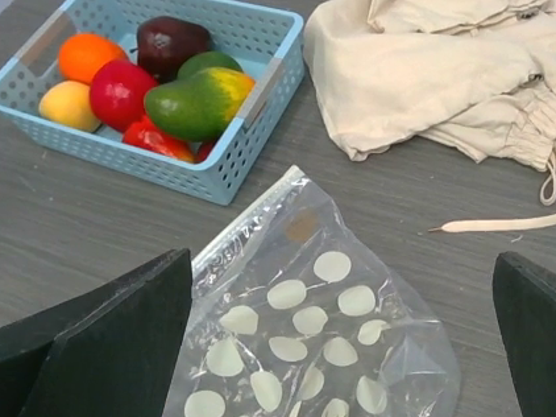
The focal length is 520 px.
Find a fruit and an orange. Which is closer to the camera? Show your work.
Fruit: at (194, 107), depth ~ 47.4 cm
Orange: at (86, 50), depth ~ 57.6 cm
Compare the depths: 47.4 < 57.6
Closer to the camera: fruit
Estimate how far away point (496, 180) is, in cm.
50.8
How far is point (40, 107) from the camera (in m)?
0.57
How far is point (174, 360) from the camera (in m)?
0.14
